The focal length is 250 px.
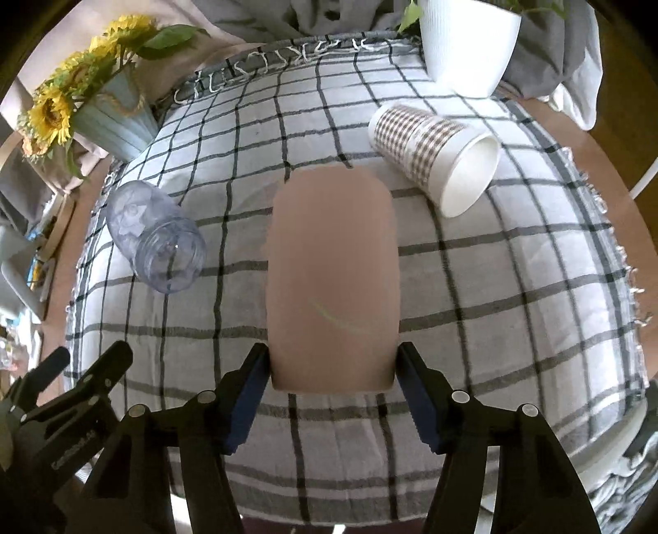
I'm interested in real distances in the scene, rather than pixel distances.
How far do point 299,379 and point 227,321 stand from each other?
0.103 metres

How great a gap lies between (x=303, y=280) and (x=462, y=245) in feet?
0.434

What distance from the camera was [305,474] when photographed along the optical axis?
0.132 metres

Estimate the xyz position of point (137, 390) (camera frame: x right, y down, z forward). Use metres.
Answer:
(-0.182, 0.100, 0.167)

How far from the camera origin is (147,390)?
166 millimetres

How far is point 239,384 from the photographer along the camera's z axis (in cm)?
7.8

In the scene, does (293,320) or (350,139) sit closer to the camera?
(293,320)

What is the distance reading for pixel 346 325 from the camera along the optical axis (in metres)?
0.100

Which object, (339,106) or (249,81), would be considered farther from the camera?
(249,81)

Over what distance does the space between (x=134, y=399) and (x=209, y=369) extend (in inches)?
4.08

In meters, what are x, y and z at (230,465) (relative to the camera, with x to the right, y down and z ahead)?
(-0.075, 0.134, 0.138)

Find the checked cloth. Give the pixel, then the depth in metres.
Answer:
(514, 288), 0.154 metres

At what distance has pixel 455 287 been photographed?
162mm

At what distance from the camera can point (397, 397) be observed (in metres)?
0.144

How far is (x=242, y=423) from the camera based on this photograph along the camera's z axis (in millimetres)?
70

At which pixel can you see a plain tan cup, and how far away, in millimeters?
(332,279), 101 millimeters

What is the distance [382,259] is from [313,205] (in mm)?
38

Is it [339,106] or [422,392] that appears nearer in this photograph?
[422,392]

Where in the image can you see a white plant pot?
(468,42)

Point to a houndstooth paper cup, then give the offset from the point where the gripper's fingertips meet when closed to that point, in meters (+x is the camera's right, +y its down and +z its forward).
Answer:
[436, 152], offset (0.065, -0.120, 0.008)

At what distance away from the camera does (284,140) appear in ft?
0.783
